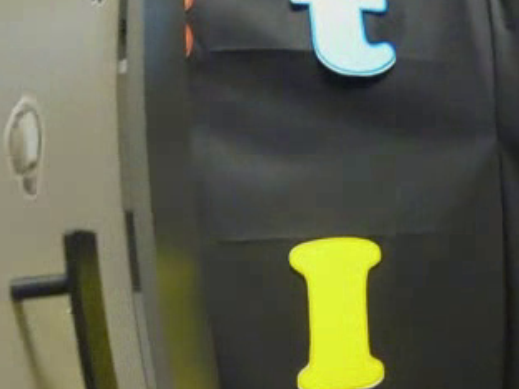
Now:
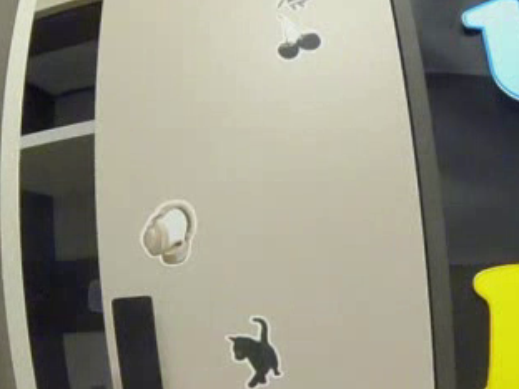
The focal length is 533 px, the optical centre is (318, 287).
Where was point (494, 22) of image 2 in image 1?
out of view
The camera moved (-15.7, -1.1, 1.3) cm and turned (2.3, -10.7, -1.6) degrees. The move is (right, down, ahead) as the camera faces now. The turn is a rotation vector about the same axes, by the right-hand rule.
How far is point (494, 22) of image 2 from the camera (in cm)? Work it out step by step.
Match in image 1: out of view, so can't triangulate
Estimated depth: about 94.2 cm
